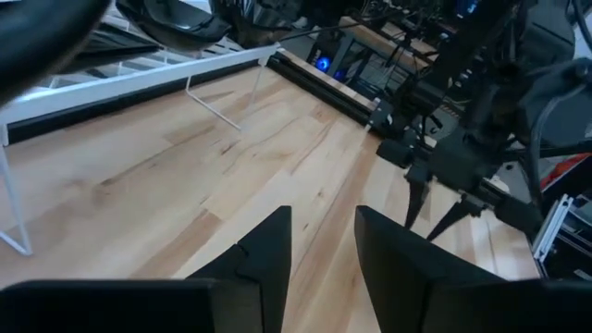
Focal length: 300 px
### What's the distance to the surface at column 65, row 93 from the camera position? I need it in millimetres.
187 mm

### the camera and the surface at column 482, row 272 less than 100 mm apart?
yes

### how far is it the surface at column 123, row 252 to the surface at column 65, row 93
I need it in millimetres.
171 mm

### Is the surface at column 68, row 151 nearer to the point the photo was taken from than the surface at column 123, row 252?
no

### How far is the surface at column 68, row 225 from where the picture was taken? I need it in millimetres.
295 mm

